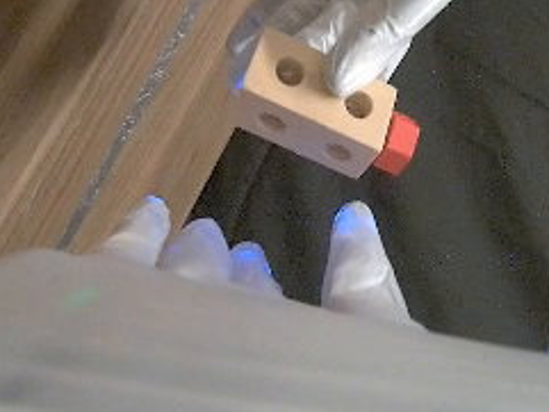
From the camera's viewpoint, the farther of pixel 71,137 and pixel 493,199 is pixel 493,199.
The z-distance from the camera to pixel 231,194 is 67.2cm.
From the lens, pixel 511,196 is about 65.2cm away.
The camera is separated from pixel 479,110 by 67.1cm.
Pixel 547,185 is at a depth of 64.8cm.
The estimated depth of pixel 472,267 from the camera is 64.5cm.
